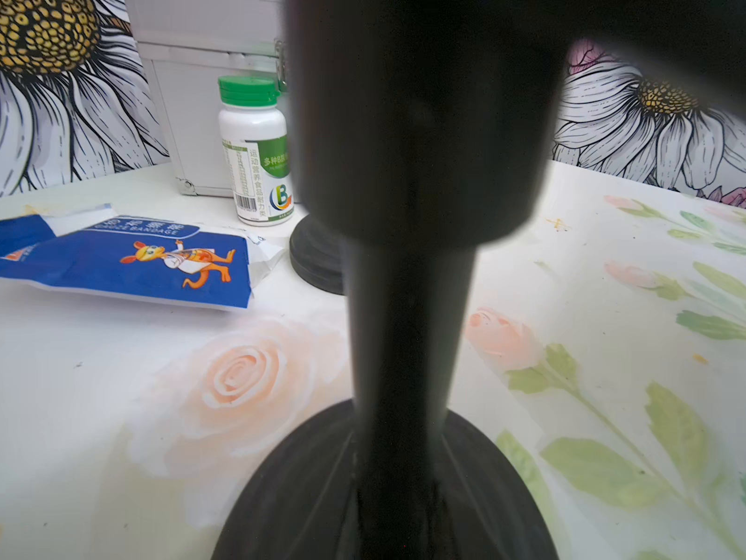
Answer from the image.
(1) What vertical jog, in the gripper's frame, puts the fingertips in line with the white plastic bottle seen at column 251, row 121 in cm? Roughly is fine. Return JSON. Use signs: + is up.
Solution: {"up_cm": 7}
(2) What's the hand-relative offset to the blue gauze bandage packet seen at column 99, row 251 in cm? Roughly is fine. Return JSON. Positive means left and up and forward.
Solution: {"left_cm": 17, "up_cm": 2, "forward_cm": 10}
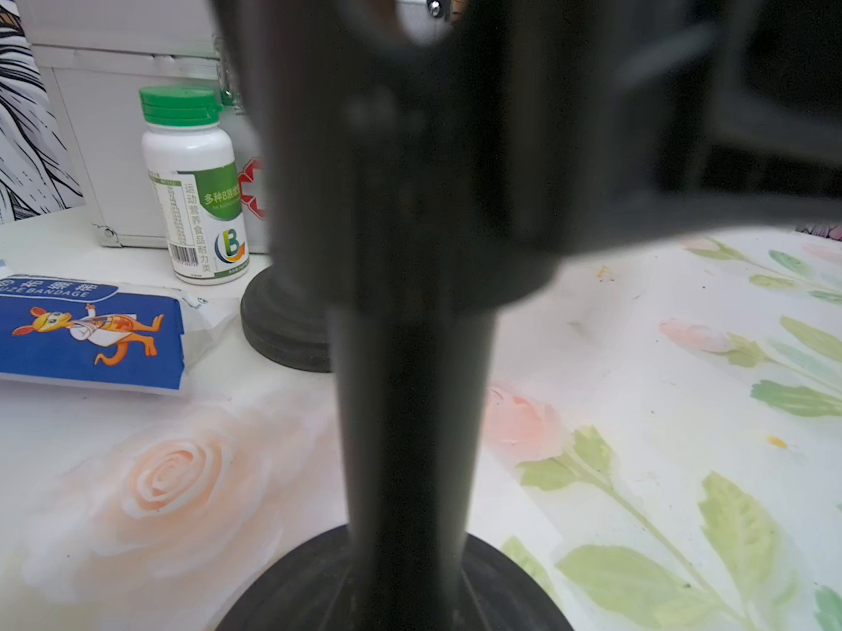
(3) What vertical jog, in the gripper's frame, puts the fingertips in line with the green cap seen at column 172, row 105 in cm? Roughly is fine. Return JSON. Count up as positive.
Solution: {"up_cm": 10}
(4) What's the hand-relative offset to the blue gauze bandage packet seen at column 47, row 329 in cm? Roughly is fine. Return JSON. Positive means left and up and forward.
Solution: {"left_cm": 16, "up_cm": 1, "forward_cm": 11}
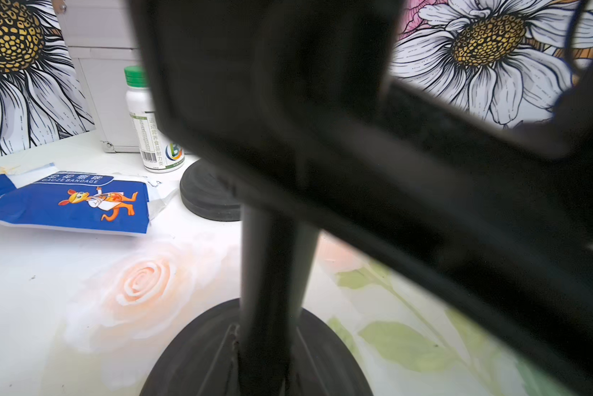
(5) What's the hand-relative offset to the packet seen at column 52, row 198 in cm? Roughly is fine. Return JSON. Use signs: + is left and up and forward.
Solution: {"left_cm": 17, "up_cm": 0, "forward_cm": 11}
